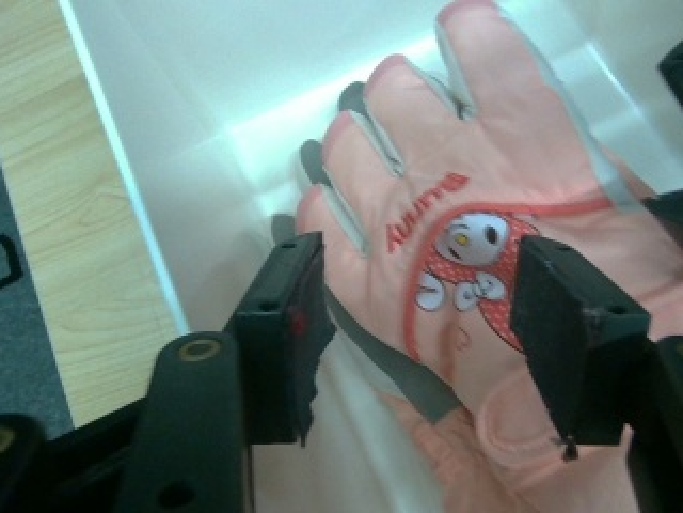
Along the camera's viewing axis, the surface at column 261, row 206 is 237 millimeters out.
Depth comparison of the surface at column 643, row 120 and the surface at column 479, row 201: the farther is the surface at column 643, row 120.
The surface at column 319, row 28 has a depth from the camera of 222 millimeters.
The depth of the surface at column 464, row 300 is 132 millimeters.
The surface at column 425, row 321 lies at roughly 141 millimeters from the camera.
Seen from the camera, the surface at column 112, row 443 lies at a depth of 69 millimeters.
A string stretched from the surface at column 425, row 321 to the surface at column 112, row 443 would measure 93 millimeters.
